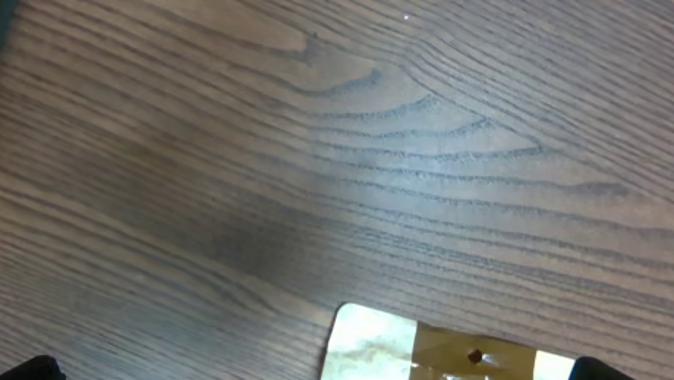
The distance between the lens and the spot at (132, 8) is 23.0 centimetres.
The distance between the lens and the spot at (147, 84) is 23.3 centimetres.
The distance between the lens and the spot at (473, 225) is 25.6 centimetres.
The distance between the lens and the spot at (668, 31) is 25.8 centimetres.
The distance between the lens and the spot at (323, 216) is 24.8 centimetres.
The distance between the lens and the spot at (503, 219) is 25.7 centimetres.
A straight line from the spot at (503, 219) to the spot at (132, 8) would be 21.6 centimetres long.
The real-world distance between the spot at (668, 31) and the spot at (147, 84) is approximately 26.7 centimetres.
